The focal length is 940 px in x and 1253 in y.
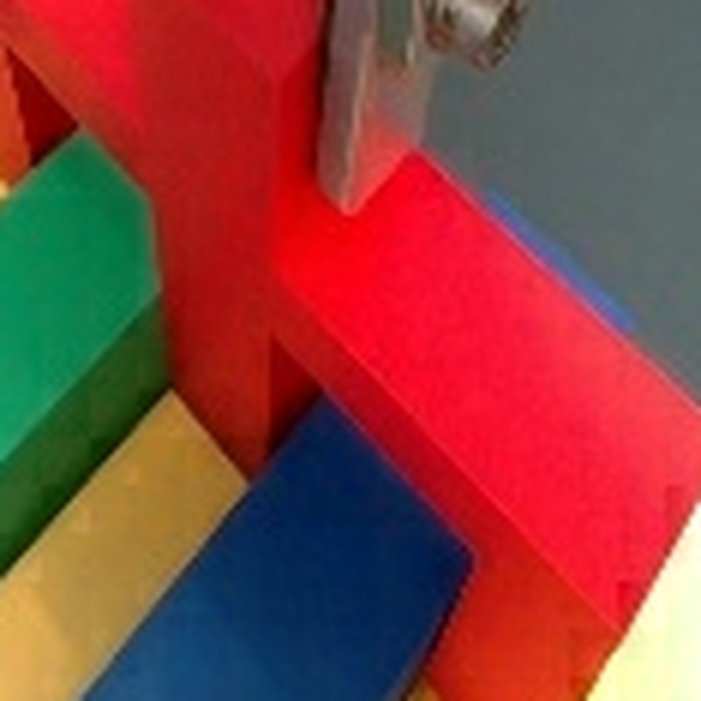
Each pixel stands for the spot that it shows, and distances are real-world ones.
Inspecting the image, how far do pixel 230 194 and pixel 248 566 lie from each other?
0.170 feet

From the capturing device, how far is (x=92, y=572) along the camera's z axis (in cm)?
19.1

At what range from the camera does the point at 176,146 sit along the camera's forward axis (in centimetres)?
14.7

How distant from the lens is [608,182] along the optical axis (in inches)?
12.46

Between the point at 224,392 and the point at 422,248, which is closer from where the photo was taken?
the point at 422,248

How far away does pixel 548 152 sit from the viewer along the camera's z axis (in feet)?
1.05

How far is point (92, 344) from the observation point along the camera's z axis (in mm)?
180

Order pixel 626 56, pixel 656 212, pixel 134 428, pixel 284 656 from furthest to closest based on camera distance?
pixel 626 56 → pixel 656 212 → pixel 134 428 → pixel 284 656

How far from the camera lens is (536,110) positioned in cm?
32.5

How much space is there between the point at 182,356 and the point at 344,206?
6.9 centimetres

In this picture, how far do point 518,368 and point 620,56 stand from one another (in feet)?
0.73

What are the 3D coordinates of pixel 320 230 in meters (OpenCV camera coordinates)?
(-0.005, -0.014, 0.149)

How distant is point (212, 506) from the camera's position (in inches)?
7.90

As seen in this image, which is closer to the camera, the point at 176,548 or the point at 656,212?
the point at 176,548

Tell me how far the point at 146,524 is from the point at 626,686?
0.10m

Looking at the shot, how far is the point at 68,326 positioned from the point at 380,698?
0.08 metres

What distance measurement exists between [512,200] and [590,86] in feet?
0.16

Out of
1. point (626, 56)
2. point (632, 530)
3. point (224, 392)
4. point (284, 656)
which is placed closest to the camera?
point (632, 530)

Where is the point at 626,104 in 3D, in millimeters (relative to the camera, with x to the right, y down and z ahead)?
(93, -63, 331)

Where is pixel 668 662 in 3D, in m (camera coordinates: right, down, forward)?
(0.062, 0.046, 0.200)

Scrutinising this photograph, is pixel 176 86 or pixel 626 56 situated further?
pixel 626 56

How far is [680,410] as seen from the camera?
0.14 m

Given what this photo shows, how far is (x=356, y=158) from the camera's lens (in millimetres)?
130
